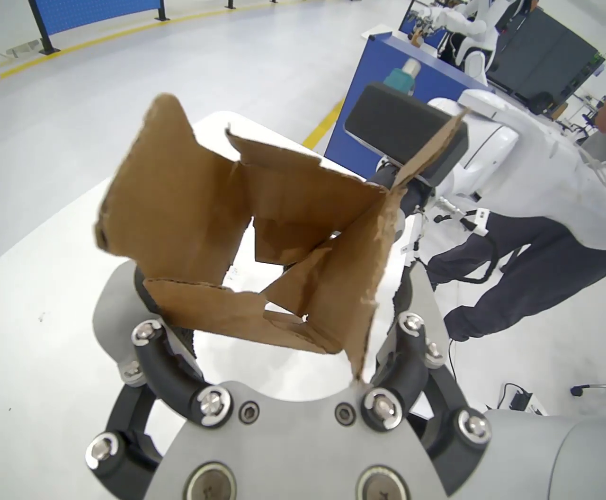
Ranking the spot at (86, 85) and the spot at (291, 52) by distance from the camera, which comes out farther?
Answer:
The spot at (291, 52).
How far from the camera would you say the spot at (534, 109) is? A rough figure will do.
Answer:
12 feet.
distance from camera to the spot at (502, 46)? A rough figure will do.
Answer:
11 feet.
how far is the spot at (502, 314) from the spot at (120, 88) in real life
A rough figure will do.
Answer:
9 feet.
depth check: the spot at (502, 314) vs the spot at (378, 345), which is farther
Answer:
The spot at (502, 314).
